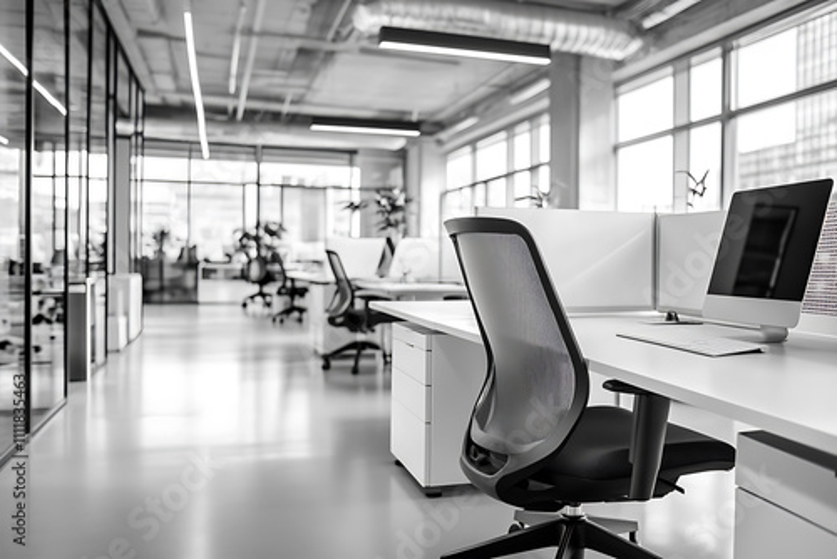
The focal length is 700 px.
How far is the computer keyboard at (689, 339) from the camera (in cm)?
185.3
